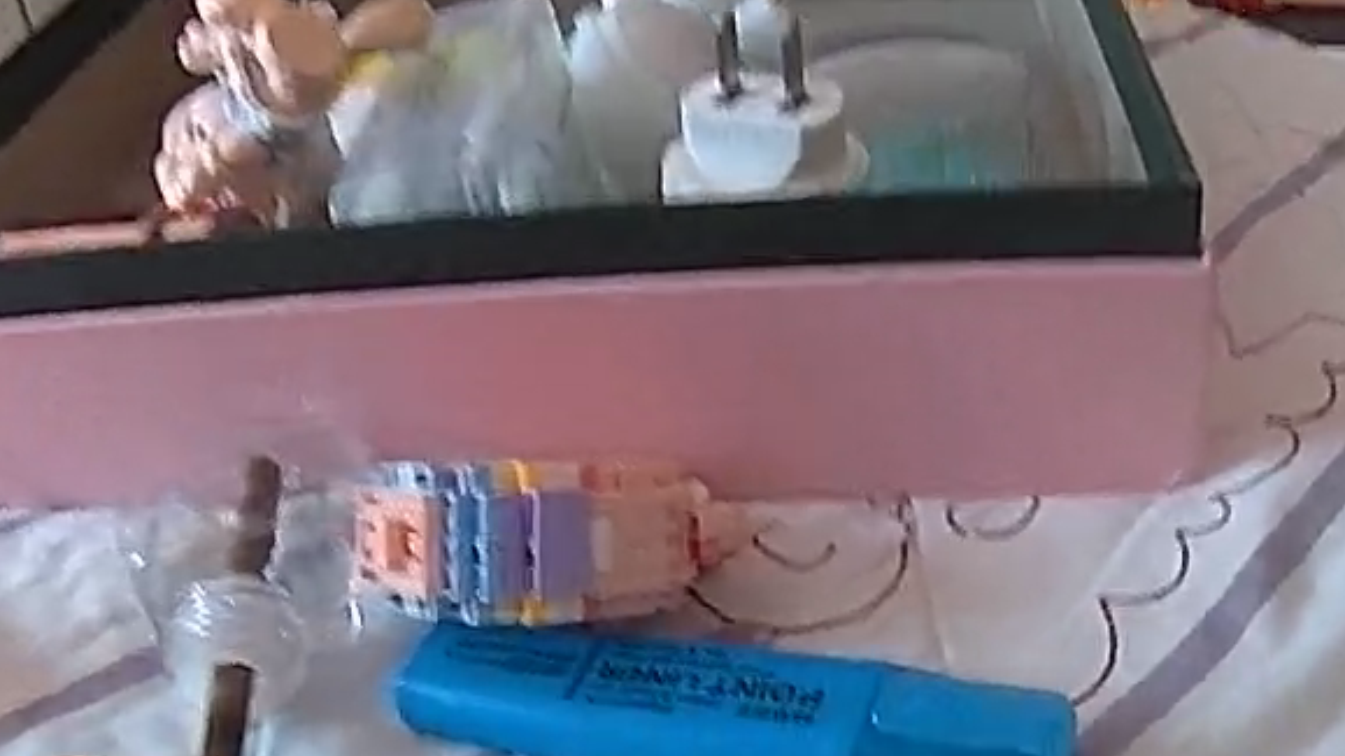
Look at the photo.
- When pixel columns are numbered from the right, which object has the smaller column index, the pastel brick toy at column 515, row 536 or the blue highlighter at column 724, row 710?
[A] the blue highlighter
[B] the pastel brick toy
- A
- Using pixel coordinates with the origin at the top-left corner, does the pastel brick toy at column 515, row 536 have a larger x value than the blue highlighter at column 724, row 710?
[A] yes
[B] no
- B
